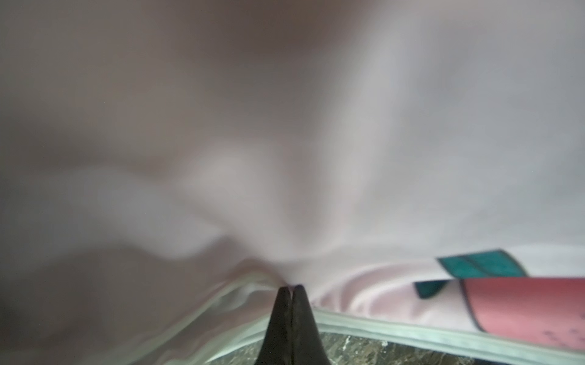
Query: Determine the distance from pixel [229, 350] to pixel [296, 335]. I need it in cm. Round it.
Result: Roughly 6 cm
Query: What distance is pixel [345, 330] from the camera at? I need it in cm. Round it.
Result: Roughly 13 cm
Query: checking depth order, pixel [275, 331] or pixel [347, 331] nearer the camera?
Result: Pixel [275, 331]
Query: How far away from the viewer does pixel [229, 350] sit? I need it in cm. Round it.
Result: Roughly 11 cm
Query: what is distance of pixel [333, 349] to the camera
I need it in cm. Round it.
Result: Roughly 13 cm
Query: What's the distance to pixel [296, 335] from the camera position? I need it in cm. Round it.
Result: Roughly 7 cm
Query: Quick one: depth of pixel [242, 350]? I need it in cm. Round it.
Result: Roughly 12 cm
Query: What distance separates pixel [347, 331] from pixel [242, 350]? I need it in cm. Round it.
Result: Roughly 6 cm
